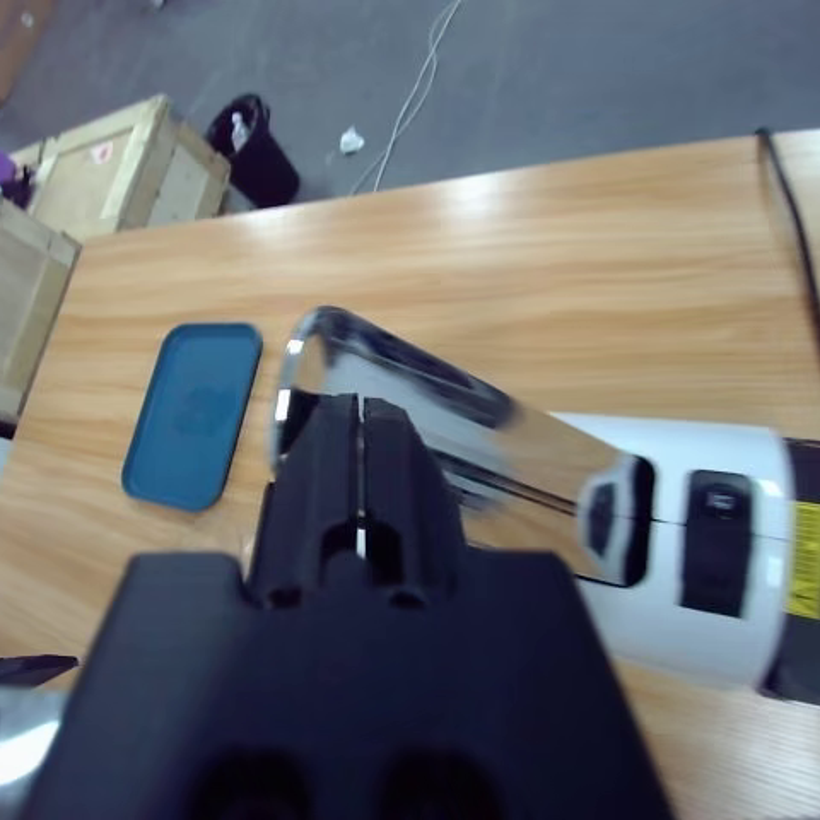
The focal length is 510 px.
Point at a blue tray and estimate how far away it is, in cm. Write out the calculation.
Location: (204, 374)
Edges: (165, 504), (216, 325)
Size in pixels = sqrt((216 - 165)**2 + (504 - 325)**2) = 186 px
Actual size ~ 23.1 cm
Distance from the camera = focal length * actual size / size in pixels = 510 * 23.1 / 186 = 63.3 cm
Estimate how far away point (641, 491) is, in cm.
18.5
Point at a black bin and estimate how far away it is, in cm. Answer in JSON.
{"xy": [265, 175], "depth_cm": 163.9}
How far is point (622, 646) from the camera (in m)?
0.194
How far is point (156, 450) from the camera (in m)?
0.636
